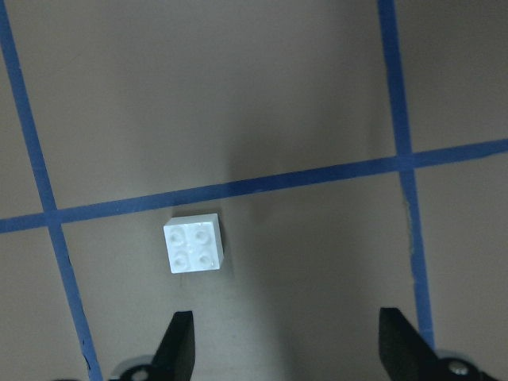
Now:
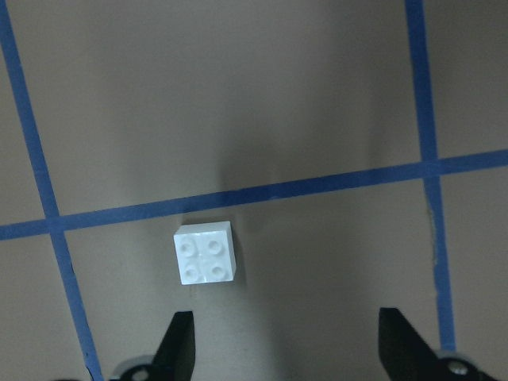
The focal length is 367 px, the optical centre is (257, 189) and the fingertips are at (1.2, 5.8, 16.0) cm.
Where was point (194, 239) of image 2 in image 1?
[182, 230]
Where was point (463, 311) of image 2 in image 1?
[439, 298]
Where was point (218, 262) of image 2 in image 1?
[205, 252]
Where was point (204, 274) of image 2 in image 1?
[192, 263]
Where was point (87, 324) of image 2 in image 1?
[84, 314]
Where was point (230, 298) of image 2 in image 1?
[218, 286]
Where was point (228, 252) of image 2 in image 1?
[215, 242]
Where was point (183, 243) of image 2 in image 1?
[172, 233]
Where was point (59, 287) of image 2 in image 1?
[56, 278]
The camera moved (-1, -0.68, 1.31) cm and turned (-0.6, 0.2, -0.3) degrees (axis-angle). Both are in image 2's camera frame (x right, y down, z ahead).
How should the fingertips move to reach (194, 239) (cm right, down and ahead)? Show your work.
In image 1: (182, 230)
Lens distortion: small
Without the rotation = (182, 230) rotated by (0.6, -0.2, 0.3) degrees = (181, 226)
Shift in x = 181 - 194 = -13 px
Pixels from centre = 181 - 257 = -76 px
Depth = (focal length × move right - pixels from centre × move ahead) / shift = (367 × (-1) - (-76) × 1.31) / (-13) = (-367 - (-99.56)) / (-13) = -267.44 / (-13) = 20.6 cm
Right of the camera = (x - centre x) × depth / focal length = (194 - 257) × 20.6 / 367 = -3.5 cm
Down from the camera = (y - centre y) × depth / focal length = (239 - 189) × 20.6 / 367 = 2.8 cm
From the fingertips = (right, down, depth) - fingertips = (-3.5, 2.8, 20.6) - (1.2, 5.8, 16.0) = (-4.7, -3.0, 4.6) cm
Between the fingers? no
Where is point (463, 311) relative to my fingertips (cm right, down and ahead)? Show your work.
In image 1: (439, 298)
Lens distortion: small
Without the rotation = (439, 298) rotated by (0.6, -0.2, 0.3) degrees = (436, 295)
Shift in x = 436 - 463 = -27 px
Pixels from centre = 436 - 257 = 179 px
Depth = (focal length × move right - pixels from centre × move ahead) / shift = (367 × (-1) - 179 × 1.31) / (-27) = (-367 - 234.49) / (-27) = -601.49 / (-27) = 22.3 cm
Right of the camera = (x - centre x) × depth / focal length = (463 - 257) × 22.3 / 367 = 12.5 cm
Down from the camera = (y - centre y) × depth / focal length = (311 - 189) × 22.3 / 367 = 7.4 cm
From the fingertips = (right, down, depth) - fingertips = (12.5, 7.4, 22.3) - (1.2, 5.8, 16.0) = (11.3, 1.6, 6.3) cm
Between the fingers? no
